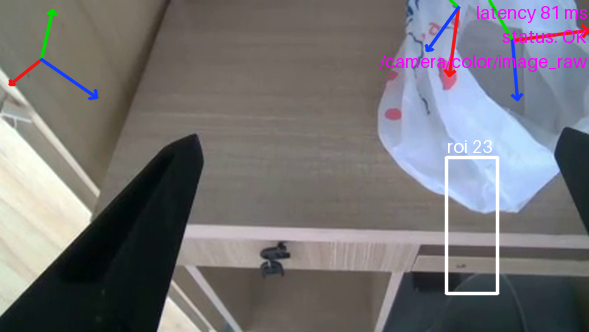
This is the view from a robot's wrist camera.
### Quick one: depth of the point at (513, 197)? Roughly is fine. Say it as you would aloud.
thirty-eight centimetres

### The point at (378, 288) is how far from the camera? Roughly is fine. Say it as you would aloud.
eighty-one centimetres

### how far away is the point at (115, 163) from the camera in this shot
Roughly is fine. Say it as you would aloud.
forty-seven centimetres

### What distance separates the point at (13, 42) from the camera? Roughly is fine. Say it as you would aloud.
thirty-seven centimetres

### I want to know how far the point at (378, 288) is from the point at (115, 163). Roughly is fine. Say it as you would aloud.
fifty-two centimetres

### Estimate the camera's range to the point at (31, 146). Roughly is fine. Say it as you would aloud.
forty-one centimetres

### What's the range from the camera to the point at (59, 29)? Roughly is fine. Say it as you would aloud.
forty-two centimetres

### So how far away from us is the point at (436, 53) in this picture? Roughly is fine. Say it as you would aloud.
forty centimetres

